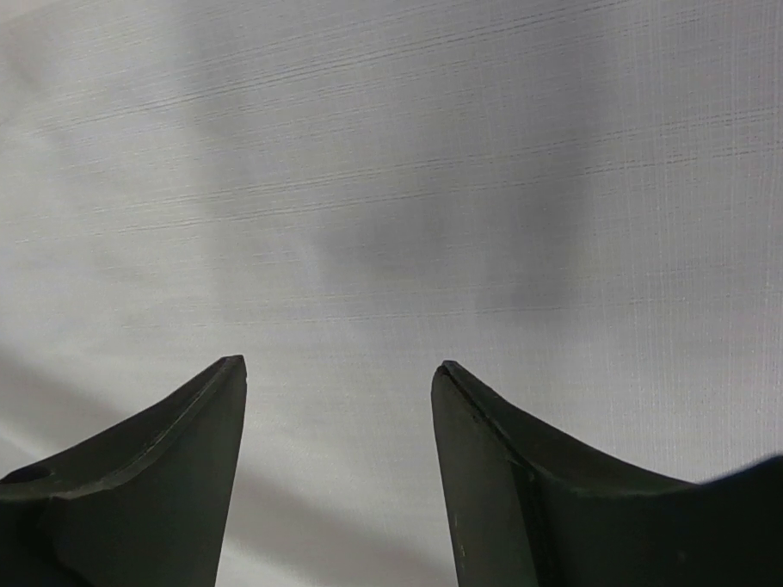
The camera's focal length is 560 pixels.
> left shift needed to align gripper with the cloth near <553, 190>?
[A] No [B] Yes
[A]
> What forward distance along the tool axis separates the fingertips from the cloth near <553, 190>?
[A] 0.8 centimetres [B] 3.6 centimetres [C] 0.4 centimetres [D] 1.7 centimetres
[B]
